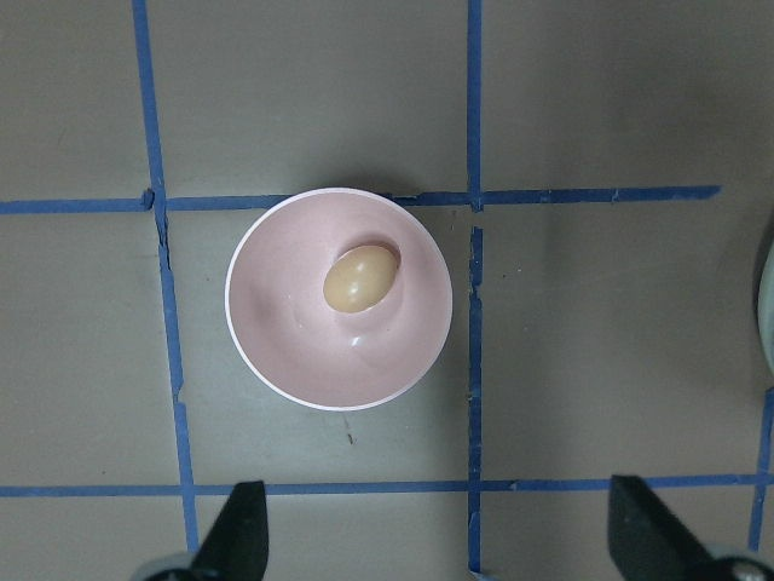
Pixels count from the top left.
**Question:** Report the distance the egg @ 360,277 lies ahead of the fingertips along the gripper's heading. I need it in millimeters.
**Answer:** 247

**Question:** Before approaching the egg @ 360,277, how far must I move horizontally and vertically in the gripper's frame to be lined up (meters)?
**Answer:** 0.034 to the left and 0.042 up

